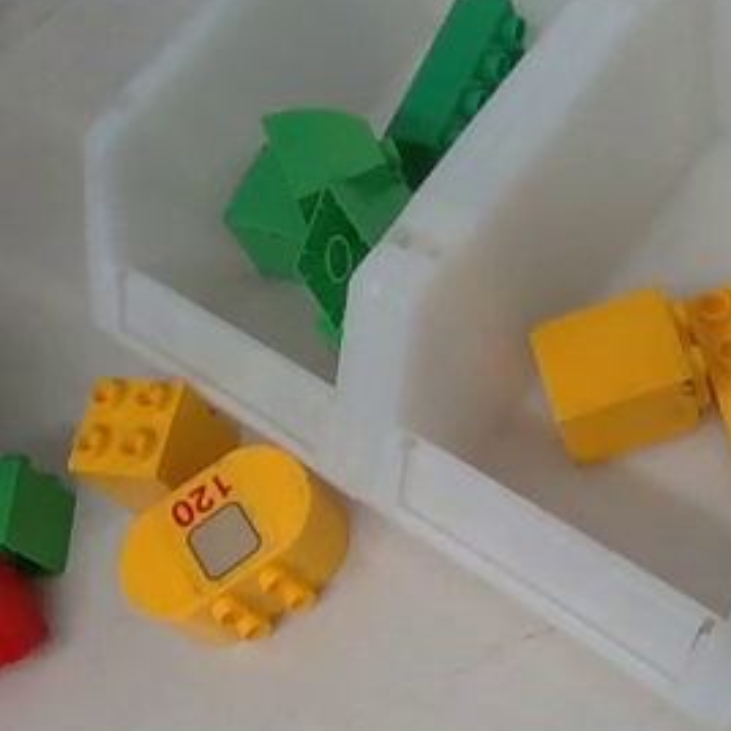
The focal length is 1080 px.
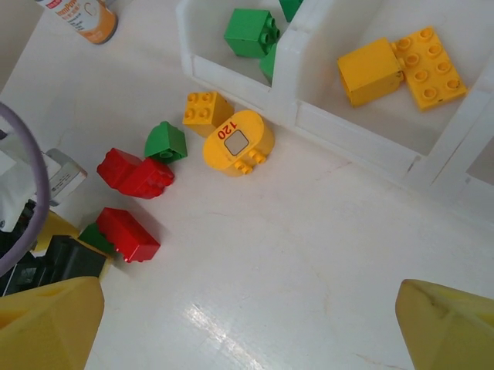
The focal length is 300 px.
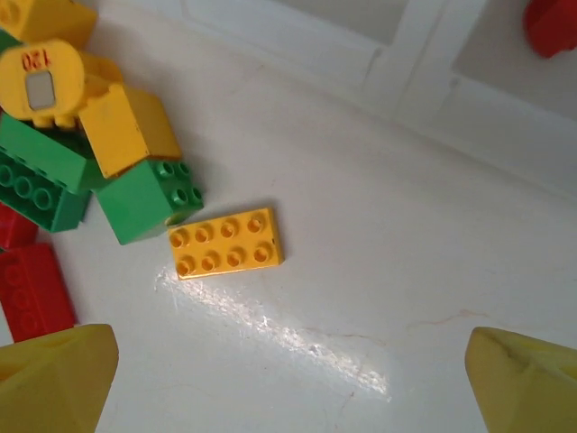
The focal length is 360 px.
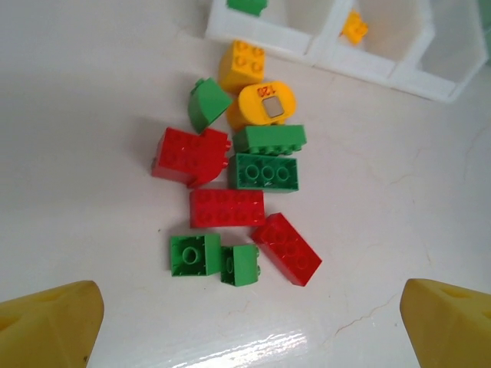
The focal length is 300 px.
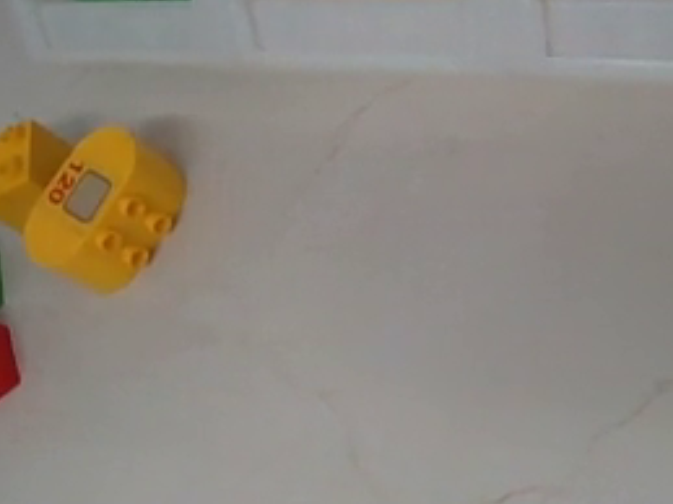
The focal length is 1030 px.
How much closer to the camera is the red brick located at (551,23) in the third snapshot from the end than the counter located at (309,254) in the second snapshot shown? 115 mm.
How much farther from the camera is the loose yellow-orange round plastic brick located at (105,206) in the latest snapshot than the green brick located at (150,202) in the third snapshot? 210 mm.
